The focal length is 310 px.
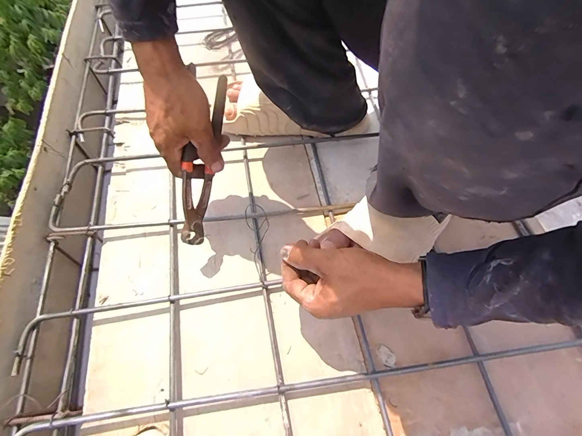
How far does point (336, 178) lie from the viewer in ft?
1.807

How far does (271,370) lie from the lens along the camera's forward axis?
1.248 feet

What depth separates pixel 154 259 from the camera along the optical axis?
461 millimetres

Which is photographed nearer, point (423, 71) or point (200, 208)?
point (423, 71)

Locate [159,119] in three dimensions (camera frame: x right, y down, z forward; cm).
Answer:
(-14.5, -10.9, 34.2)

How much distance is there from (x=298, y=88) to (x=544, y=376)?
515 millimetres

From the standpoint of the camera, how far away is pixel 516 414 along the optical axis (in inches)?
14.33

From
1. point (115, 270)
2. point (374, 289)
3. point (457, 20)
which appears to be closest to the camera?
point (457, 20)

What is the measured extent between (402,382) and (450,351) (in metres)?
0.073

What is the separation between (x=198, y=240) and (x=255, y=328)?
142 millimetres

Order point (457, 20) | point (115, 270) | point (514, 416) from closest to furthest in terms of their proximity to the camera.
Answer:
1. point (457, 20)
2. point (514, 416)
3. point (115, 270)

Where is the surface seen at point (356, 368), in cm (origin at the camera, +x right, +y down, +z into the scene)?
(8.3, 19.1, 39.4)

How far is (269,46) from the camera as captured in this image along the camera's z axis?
44.2cm

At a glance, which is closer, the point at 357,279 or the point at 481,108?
the point at 481,108

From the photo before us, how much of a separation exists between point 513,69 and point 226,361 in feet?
1.345

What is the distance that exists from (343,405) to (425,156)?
0.345 meters

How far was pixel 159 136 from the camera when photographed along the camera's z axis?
1.167ft

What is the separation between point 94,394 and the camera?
37.8 centimetres

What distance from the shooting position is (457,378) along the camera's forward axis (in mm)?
383

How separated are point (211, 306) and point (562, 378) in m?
0.459

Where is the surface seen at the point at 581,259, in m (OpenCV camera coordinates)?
(0.221, 0.032, 0.236)

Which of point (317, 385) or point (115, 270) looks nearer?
point (317, 385)

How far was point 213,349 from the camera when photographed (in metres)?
0.405
